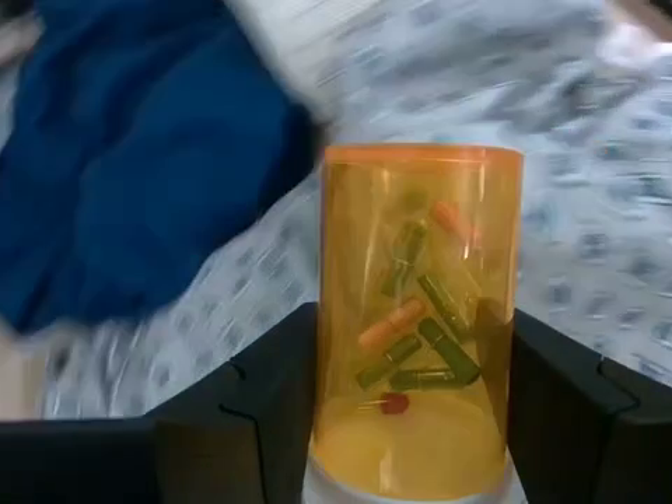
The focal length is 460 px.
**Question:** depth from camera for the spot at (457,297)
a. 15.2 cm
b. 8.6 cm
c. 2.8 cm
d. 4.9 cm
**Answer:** b

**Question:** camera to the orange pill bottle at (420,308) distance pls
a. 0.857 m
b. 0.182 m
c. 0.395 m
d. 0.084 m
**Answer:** d

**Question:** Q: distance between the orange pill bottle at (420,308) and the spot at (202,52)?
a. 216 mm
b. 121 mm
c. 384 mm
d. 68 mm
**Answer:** c

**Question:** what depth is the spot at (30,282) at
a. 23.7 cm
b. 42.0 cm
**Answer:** b

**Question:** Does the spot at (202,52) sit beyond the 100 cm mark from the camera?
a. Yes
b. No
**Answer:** b

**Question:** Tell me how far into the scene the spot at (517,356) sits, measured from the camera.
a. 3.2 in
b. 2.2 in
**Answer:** a

